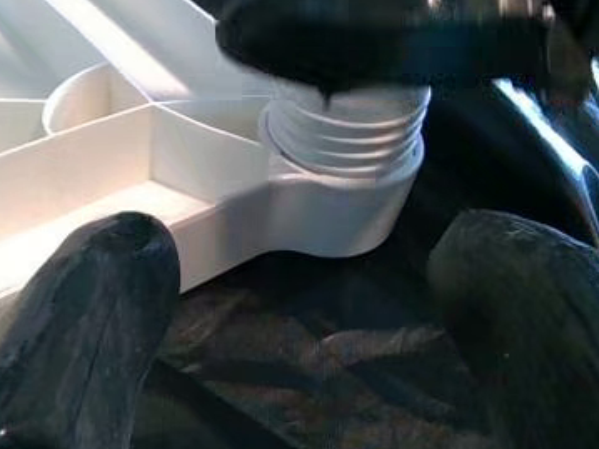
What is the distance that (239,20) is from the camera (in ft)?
0.53

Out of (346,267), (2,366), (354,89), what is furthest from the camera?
(346,267)

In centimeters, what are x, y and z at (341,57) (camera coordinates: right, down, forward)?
(1.0, -3.9, 15.7)

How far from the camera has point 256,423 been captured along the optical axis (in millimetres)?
176

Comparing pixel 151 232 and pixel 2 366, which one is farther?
pixel 151 232

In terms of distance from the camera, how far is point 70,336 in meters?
0.07

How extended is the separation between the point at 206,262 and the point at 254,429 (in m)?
0.05

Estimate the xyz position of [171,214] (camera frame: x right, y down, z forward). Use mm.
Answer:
(-37, -3, 192)

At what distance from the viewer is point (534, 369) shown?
77 mm

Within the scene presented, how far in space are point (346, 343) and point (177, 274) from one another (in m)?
0.10

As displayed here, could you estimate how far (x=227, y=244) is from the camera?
199mm

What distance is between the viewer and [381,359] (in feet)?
0.64

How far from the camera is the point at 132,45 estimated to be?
0.897ft

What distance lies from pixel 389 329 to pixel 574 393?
0.432ft

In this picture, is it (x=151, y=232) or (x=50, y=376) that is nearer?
(x=50, y=376)

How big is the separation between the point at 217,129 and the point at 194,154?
0.01m

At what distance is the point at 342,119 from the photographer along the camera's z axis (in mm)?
185

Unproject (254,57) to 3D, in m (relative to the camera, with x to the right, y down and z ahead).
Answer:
(-0.011, -0.041, 0.164)

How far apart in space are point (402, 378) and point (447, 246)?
0.315 ft

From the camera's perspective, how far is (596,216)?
22.8cm

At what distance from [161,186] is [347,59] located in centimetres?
7.6

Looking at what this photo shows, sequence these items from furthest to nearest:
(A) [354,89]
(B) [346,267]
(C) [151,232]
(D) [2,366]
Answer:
(B) [346,267] > (A) [354,89] > (C) [151,232] > (D) [2,366]
